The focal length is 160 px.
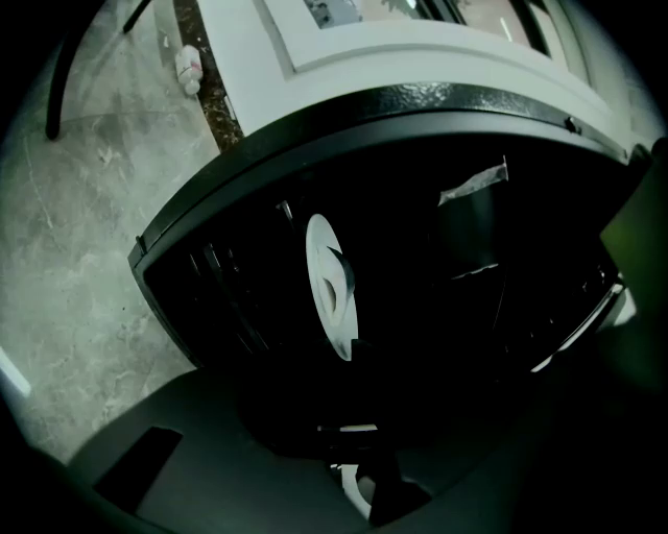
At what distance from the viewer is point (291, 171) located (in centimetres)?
7.0

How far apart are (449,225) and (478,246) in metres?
0.12

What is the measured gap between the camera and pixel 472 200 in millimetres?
279

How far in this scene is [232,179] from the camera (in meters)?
0.07

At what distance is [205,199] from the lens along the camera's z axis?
3.06 inches

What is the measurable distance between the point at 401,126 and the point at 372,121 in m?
0.01

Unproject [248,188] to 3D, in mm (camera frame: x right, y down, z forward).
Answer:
(-49, -43, 74)

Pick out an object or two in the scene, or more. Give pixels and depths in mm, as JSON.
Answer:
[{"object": "tape strip", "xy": [475, 179], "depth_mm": 102}]

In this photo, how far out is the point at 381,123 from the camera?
0.190ft

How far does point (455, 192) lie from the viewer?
114 millimetres

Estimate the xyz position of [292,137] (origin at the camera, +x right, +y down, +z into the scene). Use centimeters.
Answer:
(-2.2, -6.4, 6.4)

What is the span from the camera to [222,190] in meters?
0.07

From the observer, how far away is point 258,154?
68 mm

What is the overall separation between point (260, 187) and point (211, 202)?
0.04 meters
